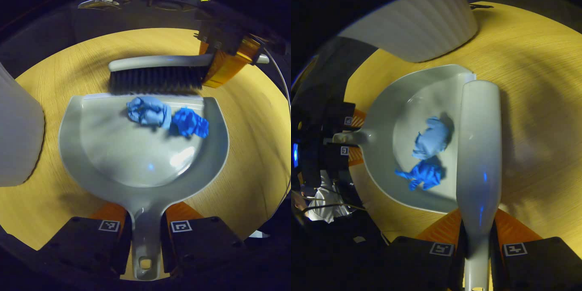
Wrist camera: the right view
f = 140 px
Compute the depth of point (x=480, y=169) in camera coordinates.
9.4 cm.
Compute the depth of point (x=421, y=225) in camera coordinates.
21.1 cm.
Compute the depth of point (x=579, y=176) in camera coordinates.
8.2 cm.
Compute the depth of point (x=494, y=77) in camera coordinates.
14.0 cm.
